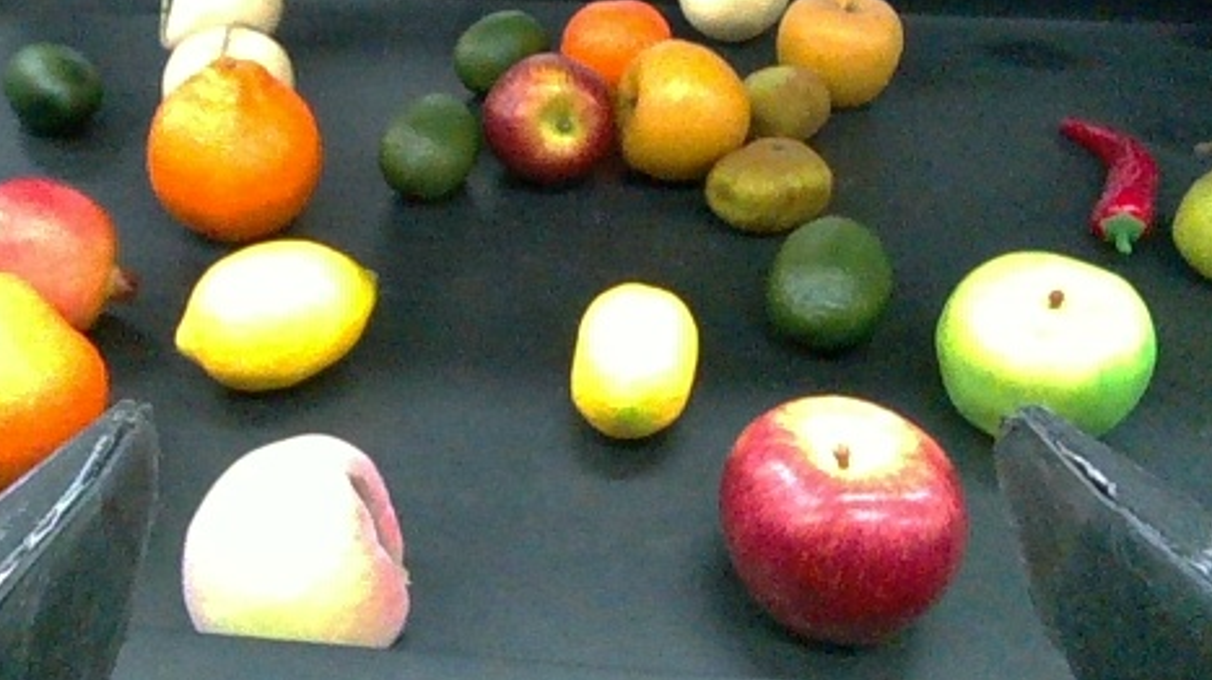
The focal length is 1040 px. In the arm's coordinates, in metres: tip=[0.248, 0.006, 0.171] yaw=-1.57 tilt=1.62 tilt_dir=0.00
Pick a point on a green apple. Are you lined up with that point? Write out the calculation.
Green apple: pixel (1044, 341)
Going straight down, the gripper lands: below the picture
Gap right in the picture ≈ 0.220 m
Gap up in the picture ≈ 0.279 m
Picture right, in the arm's axes = (cos(yaw), sin(yaw)) = (cos(-1.57), sin(-1.57)) = (0.001, -1.000)
Picture up, in the arm's axes = (-sin(yaw), cos(yaw)) = (1.000, 0.001)
Move = gap right × picture right + gap up × picture up = 0.220 × (0.001, -1.000) + 0.279 × (1.000, 0.001) = (0.279, -0.220) m
New position = tip + move = (0.248, 0.006) + (0.279, -0.220) = (0.527, -0.214) m
Length of the move = √(0.279² + (-0.220)²) = 0.355 m
Lined up (within 0.02 m)? 0.355 ≥ 0.02, so no
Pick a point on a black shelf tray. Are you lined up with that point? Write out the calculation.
Black shelf tray: pixel (512, 564)
Going straight down, the gripper lands: below the picture
Gap right in the picture ≈ -0.004 m
Gap up in the picture ≈ 0.220 m
Picture right, in the arm's axes = (cos(yaw), sin(yaw)) = (cos(-1.57), sin(-1.57)) = (0.001, -1.000)
Picture up, in the arm's axes = (-sin(yaw), cos(yaw)) = (1.000, 0.001)
Move = gap right × picture right + gap up × picture up = -0.004 × (0.001, -1.000) + 0.220 × (1.000, 0.001) = (0.220, 0.004) m
New position = tip + move = (0.248, 0.006) + (0.220, 0.004) = (0.468, 0.010) m
Length of the move = √(0.220² + 0.004²) = 0.220 m
Lined up (within 0.02 m)? 0.220 ≥ 0.02, so no
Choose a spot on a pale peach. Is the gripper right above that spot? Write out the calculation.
Pale peach: pixel (297, 546)
Going straight down, the gripper lands: below the picture
Gap right in the picture ≈ -0.075 m
Gap up in the picture ≈ 0.169 m
Picture right, in the arm's axes = (cos(yaw), sin(yaw)) = (cos(-1.57), sin(-1.57)) = (0.001, -1.000)
Picture up, in the arm's axes = (-sin(yaw), cos(yaw)) = (1.000, 0.001)
Move = gap right × picture right + gap up × picture up = -0.075 × (0.001, -1.000) + 0.169 × (1.000, 0.001) = (0.169, 0.075) m
New position = tip + move = (0.248, 0.006) + (0.169, 0.075) = (0.417, 0.081) m
Length of the move = √(0.169² + 0.075²) = 0.185 m
Lined up (within 0.02 m)? 0.185 ≥ 0.02, so no
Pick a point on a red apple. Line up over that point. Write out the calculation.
Red apple: pixel (842, 515)
Going straight down, the gripper lands: below the picture
Gap right in the picture ≈ 0.104 m
Gap up in the picture ≈ 0.176 m
Picture right, in the arm's axes = (cos(yaw), sin(yaw)) = (cos(-1.57), sin(-1.57)) = (0.001, -1.000)
Picture up, in the arm's axes = (-sin(yaw), cos(yaw)) = (1.000, 0.001)
Move = gap right × picture right + gap up × picture up = 0.104 × (0.001, -1.000) + 0.176 × (1.000, 0.001) = (0.176, -0.104) m
New position = tip + move = (0.248, 0.006) + (0.176, -0.104) = (0.424, -0.098) m
Length of the move = √(0.176² + (-0.104)²) = 0.204 m
Lined up before moving (within 0.02 m)? 0.204 ≥ 0.02, so no
